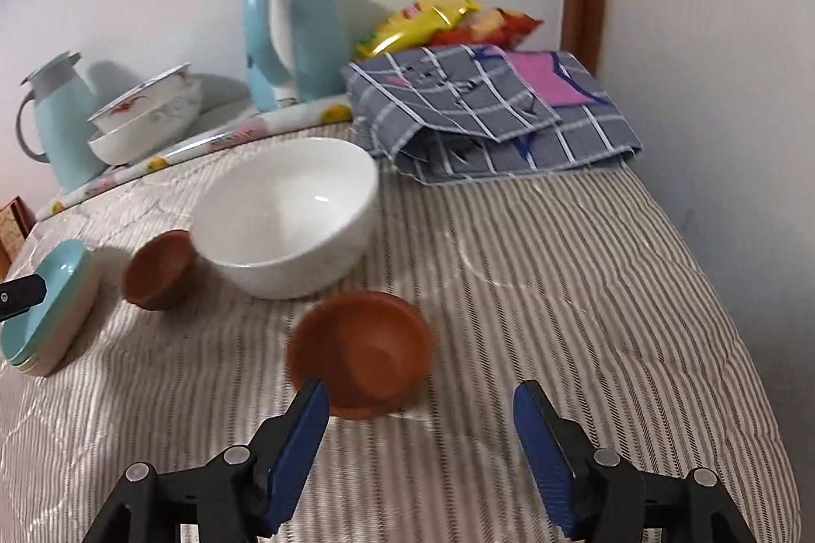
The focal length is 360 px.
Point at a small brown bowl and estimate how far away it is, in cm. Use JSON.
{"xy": [367, 344], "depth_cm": 18.6}
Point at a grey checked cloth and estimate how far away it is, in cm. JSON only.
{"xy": [454, 112], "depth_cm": 29.2}
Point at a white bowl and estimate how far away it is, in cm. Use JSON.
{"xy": [285, 223], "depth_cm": 24.2}
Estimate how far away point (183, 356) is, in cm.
19.7
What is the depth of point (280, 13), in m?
0.274
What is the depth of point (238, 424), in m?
0.171
